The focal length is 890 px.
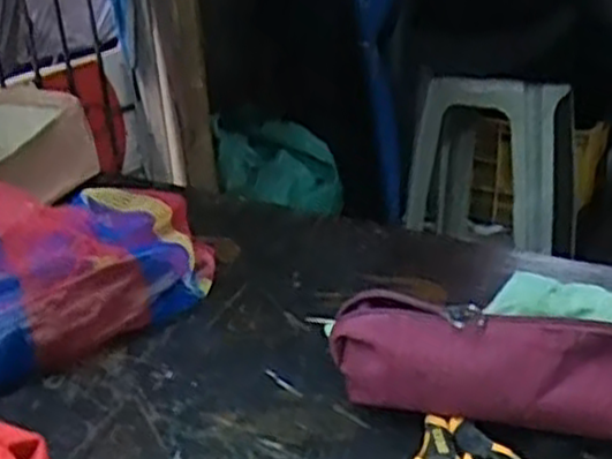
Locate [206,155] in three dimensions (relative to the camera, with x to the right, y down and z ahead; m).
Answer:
(-0.175, -0.131, 1.576)

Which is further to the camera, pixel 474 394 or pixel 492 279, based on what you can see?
pixel 492 279

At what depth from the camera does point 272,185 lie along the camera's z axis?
2.143m

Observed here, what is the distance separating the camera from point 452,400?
560mm

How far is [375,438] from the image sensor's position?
1.889ft

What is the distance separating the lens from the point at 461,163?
2214mm

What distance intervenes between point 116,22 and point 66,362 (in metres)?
1.856

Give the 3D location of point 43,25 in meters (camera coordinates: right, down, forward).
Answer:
(-0.716, -0.554, 2.444)

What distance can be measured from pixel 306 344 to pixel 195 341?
0.089 m

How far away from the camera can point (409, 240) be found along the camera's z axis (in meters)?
0.796

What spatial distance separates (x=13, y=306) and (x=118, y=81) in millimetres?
1866

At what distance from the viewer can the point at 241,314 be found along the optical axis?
0.722 meters

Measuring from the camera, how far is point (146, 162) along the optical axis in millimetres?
2529

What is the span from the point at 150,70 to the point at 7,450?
2.053 m

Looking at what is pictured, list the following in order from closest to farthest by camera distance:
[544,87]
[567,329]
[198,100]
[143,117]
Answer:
[567,329] → [198,100] → [544,87] → [143,117]

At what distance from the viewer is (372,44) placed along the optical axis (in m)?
2.468

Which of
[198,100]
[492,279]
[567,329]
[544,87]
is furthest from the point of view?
[544,87]

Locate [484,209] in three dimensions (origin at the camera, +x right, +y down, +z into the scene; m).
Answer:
(0.471, -0.053, 2.356)

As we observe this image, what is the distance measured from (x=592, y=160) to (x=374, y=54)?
69.3cm

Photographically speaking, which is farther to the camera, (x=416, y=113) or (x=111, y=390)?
(x=416, y=113)

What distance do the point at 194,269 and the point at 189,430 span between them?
0.176 metres

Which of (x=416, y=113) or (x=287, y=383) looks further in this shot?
(x=416, y=113)

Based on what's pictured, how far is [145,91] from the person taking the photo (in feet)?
8.074
